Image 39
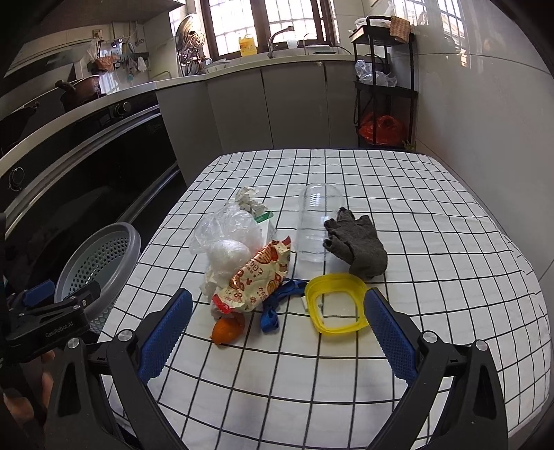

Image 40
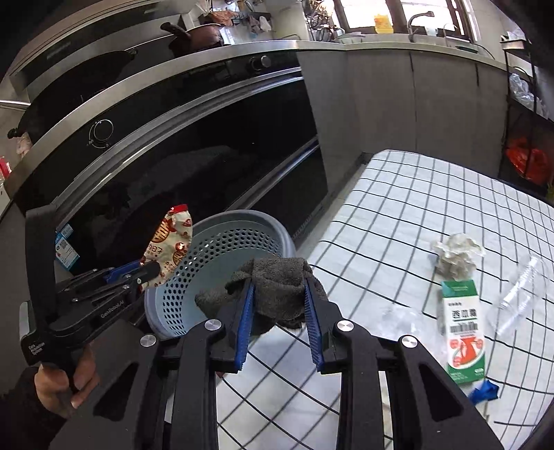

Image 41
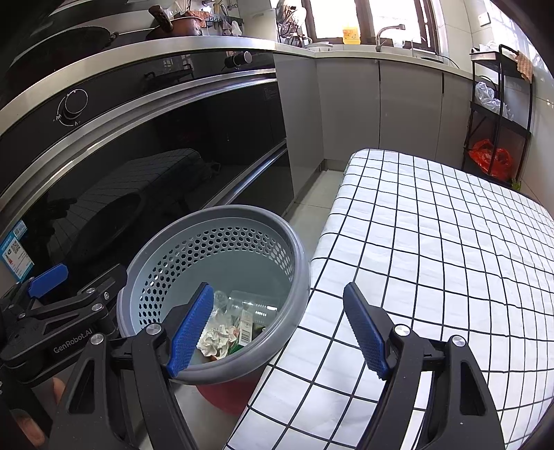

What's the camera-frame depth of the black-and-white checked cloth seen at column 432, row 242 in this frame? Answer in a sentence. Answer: From where the picture was taken, the black-and-white checked cloth seen at column 432, row 242 is about 25 centimetres away.
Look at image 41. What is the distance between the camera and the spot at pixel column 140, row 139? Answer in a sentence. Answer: Along the camera's viewing axis, the spot at pixel column 140, row 139 is 29 centimetres out.
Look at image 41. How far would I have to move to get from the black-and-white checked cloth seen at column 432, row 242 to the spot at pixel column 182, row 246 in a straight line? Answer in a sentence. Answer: As the crow flies, the black-and-white checked cloth seen at column 432, row 242 to the spot at pixel column 182, row 246 is 40 centimetres.
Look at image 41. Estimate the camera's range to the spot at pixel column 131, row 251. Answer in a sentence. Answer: The depth at the spot at pixel column 131, row 251 is 33 centimetres.
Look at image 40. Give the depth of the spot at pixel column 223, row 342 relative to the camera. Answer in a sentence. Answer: Seen from the camera, the spot at pixel column 223, row 342 lies at a depth of 7 centimetres.
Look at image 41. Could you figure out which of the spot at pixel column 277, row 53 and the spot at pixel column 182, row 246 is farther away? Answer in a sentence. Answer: Depth comparison of the spot at pixel column 277, row 53 and the spot at pixel column 182, row 246: the farther is the spot at pixel column 277, row 53.
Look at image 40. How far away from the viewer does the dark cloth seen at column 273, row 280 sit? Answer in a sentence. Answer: Seen from the camera, the dark cloth seen at column 273, row 280 lies at a depth of 11 centimetres.
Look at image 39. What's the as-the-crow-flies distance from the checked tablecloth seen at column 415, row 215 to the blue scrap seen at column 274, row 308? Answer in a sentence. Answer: In the real scene, the checked tablecloth seen at column 415, row 215 and the blue scrap seen at column 274, row 308 are separated by 28 centimetres, point to point.
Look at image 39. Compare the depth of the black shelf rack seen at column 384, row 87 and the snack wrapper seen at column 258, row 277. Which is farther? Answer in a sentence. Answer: Comparing how far the black shelf rack seen at column 384, row 87 and the snack wrapper seen at column 258, row 277 are from the camera, the farther is the black shelf rack.
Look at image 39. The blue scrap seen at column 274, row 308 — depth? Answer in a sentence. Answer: The distance from the camera to the blue scrap seen at column 274, row 308 comes out to 23 centimetres.
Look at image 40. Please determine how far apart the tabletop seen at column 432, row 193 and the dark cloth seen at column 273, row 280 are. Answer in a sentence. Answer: A string stretched from the tabletop seen at column 432, row 193 to the dark cloth seen at column 273, row 280 would measure 37 centimetres.
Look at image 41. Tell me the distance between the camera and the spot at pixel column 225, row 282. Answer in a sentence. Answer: Measured from the camera, the spot at pixel column 225, row 282 is 41 centimetres away.
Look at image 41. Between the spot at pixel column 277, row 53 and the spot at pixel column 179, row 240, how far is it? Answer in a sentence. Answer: Between the spot at pixel column 179, row 240 and the spot at pixel column 277, row 53, the distance is 74 centimetres.
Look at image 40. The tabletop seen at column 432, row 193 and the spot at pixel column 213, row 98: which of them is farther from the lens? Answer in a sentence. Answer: Between the tabletop seen at column 432, row 193 and the spot at pixel column 213, row 98, the greater distance from the camera belongs to the spot at pixel column 213, row 98.
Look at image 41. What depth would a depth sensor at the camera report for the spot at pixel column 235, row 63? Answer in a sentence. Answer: The z-distance from the camera to the spot at pixel column 235, row 63 is 43 centimetres.
